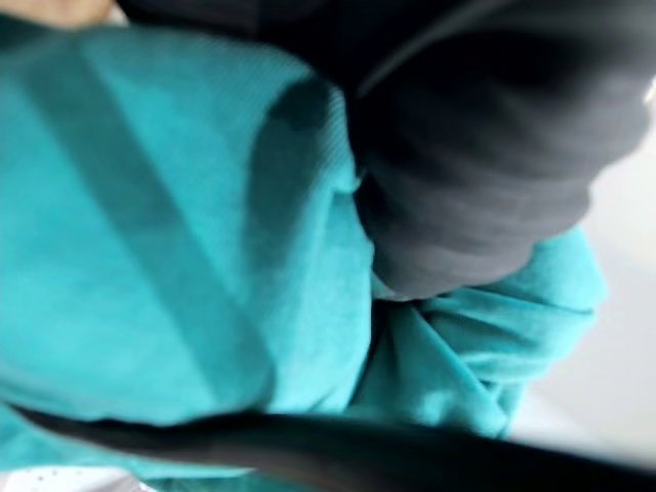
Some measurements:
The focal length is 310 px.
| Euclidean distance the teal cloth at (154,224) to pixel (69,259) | 1.6 cm |
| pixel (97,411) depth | 7.3 cm |
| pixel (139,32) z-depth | 5.6 cm |
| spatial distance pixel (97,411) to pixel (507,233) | 11.0 cm |
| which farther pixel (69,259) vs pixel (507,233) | pixel (507,233) |
